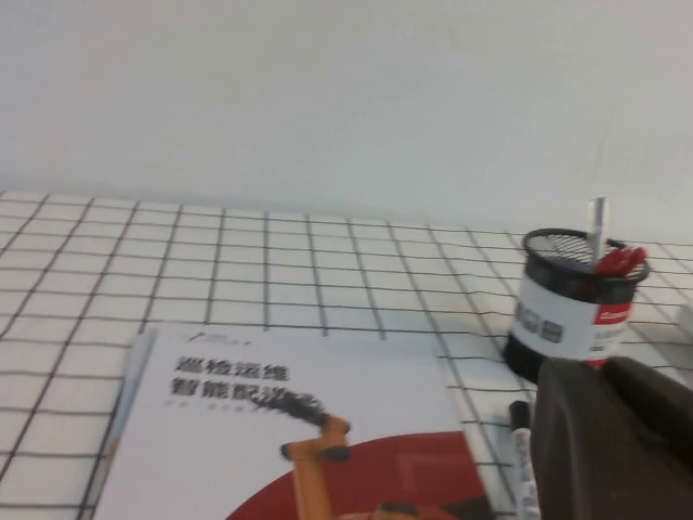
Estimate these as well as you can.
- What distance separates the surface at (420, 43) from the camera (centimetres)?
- Around 70.0 centimetres.
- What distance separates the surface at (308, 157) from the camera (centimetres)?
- Around 75.0 centimetres.
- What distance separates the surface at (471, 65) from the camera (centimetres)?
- Around 71.6 centimetres.
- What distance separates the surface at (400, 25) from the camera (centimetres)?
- Around 68.9 centimetres.
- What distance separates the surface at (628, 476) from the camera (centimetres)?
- Around 7.3 centimetres.
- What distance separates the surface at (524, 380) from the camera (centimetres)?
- Around 50.3 centimetres.
